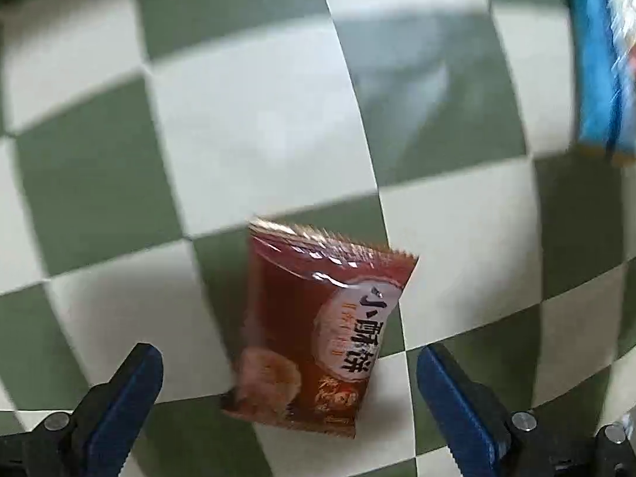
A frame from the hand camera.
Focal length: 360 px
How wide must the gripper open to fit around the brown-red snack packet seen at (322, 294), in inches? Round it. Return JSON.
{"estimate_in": 2}

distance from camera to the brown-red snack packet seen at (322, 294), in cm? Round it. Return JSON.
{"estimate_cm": 13}

